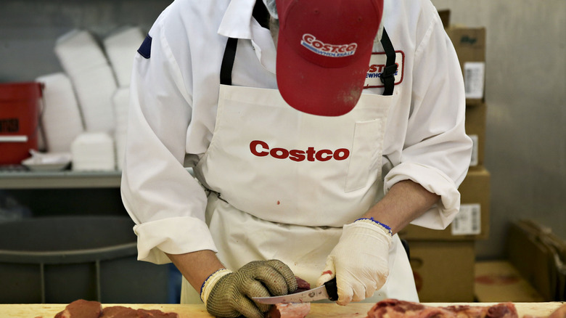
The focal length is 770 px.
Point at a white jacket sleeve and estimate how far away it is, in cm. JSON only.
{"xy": [160, 159], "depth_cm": 129.7}
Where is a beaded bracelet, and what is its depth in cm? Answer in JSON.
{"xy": [378, 223], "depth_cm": 130.8}
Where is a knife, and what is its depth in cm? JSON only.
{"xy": [305, 295], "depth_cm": 120.4}
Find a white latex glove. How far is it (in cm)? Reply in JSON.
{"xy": [358, 261], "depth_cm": 124.7}
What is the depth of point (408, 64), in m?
1.320
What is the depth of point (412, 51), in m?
1.311
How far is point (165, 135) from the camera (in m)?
1.307
